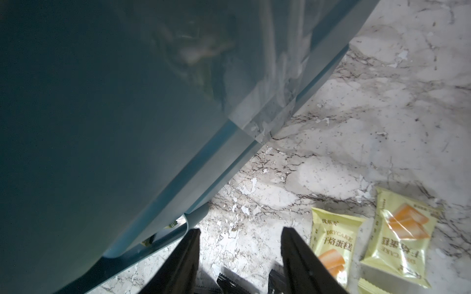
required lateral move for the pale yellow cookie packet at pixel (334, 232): right
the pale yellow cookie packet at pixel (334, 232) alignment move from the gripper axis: 10.5 cm to the right, then 7.0 cm down
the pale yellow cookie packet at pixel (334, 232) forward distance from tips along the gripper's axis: 5.9 cm
